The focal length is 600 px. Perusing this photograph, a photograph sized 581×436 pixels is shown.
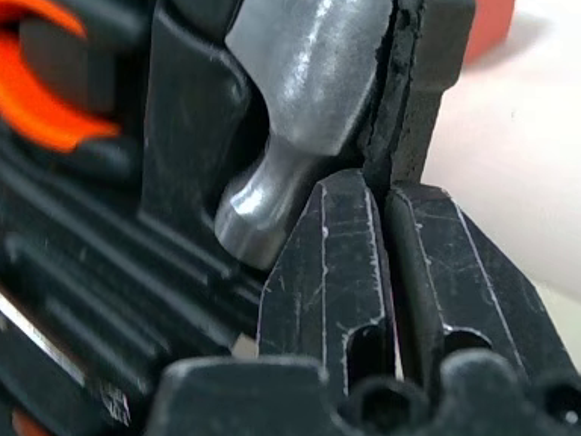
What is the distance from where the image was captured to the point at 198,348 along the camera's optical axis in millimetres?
123

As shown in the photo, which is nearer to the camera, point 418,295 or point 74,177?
point 418,295

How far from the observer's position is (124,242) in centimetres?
14.1

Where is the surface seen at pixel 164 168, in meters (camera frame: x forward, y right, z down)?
(0.132, -0.027, -0.011)

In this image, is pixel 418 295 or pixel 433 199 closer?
pixel 418 295

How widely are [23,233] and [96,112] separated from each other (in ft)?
0.116

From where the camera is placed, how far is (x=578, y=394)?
0.051 meters

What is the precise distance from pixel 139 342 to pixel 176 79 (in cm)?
5.4

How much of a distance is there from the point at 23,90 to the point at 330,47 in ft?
0.310

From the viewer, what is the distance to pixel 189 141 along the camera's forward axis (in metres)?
0.124

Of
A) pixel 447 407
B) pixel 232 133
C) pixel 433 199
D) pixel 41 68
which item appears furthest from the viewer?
pixel 41 68

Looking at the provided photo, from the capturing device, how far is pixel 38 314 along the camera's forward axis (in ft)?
0.455

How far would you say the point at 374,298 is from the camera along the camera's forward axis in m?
0.064

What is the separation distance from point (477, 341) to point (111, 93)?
107 mm

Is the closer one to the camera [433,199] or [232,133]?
[433,199]

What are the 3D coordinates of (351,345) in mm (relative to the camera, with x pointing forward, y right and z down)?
(61, 6, 13)

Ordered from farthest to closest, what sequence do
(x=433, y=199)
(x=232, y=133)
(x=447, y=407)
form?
(x=232, y=133) > (x=433, y=199) > (x=447, y=407)

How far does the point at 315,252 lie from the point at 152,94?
0.226 feet

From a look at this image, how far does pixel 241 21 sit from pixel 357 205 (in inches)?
1.64

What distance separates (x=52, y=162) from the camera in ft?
0.509

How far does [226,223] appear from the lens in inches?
4.64

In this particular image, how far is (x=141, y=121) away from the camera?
14.1 centimetres

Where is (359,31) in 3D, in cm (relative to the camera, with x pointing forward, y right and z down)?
(9.1, 1.1, -2.9)
